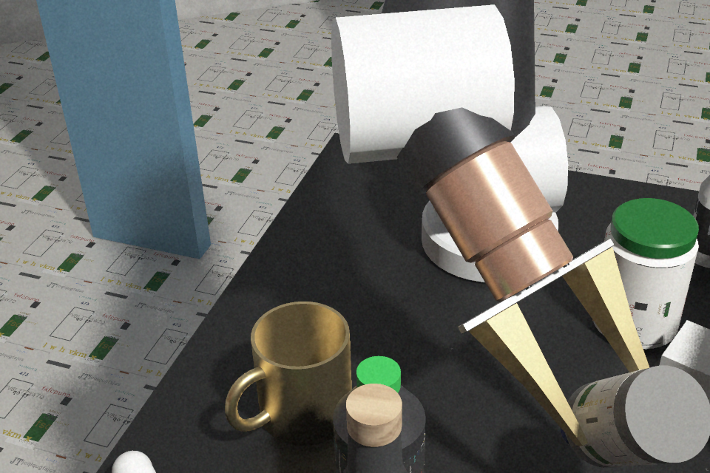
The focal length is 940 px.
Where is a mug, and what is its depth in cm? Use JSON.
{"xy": [296, 390], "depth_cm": 74.1}
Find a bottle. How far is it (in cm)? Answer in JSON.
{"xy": [641, 418], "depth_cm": 59.5}
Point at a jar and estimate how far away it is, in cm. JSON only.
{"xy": [654, 264], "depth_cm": 79.6}
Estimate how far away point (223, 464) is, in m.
0.767
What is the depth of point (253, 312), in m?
0.913
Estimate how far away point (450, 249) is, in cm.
93.3
